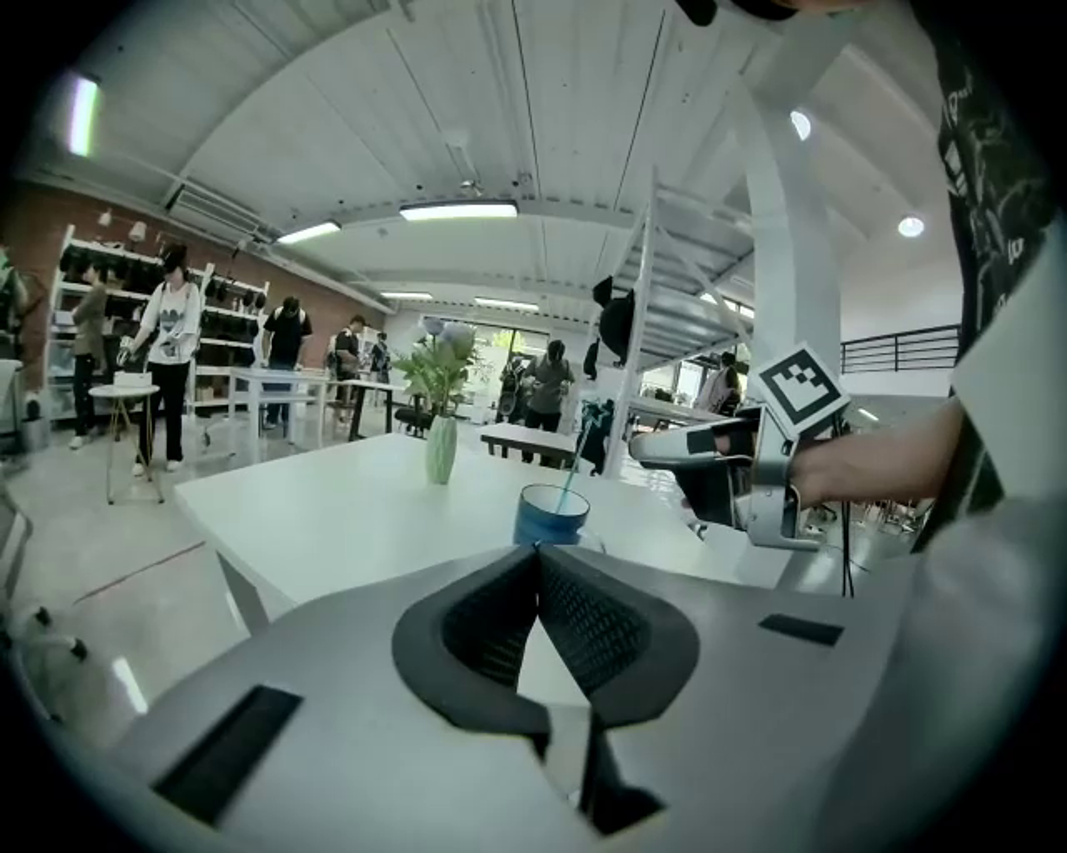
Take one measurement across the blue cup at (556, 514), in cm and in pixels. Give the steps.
Real size ≈ 7.3 cm
Endpoints: (517, 514), (587, 514)
Size in pixels = 587 − 517 = 70 px
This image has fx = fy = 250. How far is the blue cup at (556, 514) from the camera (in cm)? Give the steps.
Depth = focal length × real size ÷ size in pixels = 250 × 7.3 ÷ 70 = 26.1 cm
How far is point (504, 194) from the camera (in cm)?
219.3
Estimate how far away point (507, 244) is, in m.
3.294
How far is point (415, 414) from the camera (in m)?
3.035
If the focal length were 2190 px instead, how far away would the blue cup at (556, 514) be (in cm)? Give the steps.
Depth = focal length × real size ÷ size in pixels = 2190 × 7.3 ÷ 70 = 228.4 cm
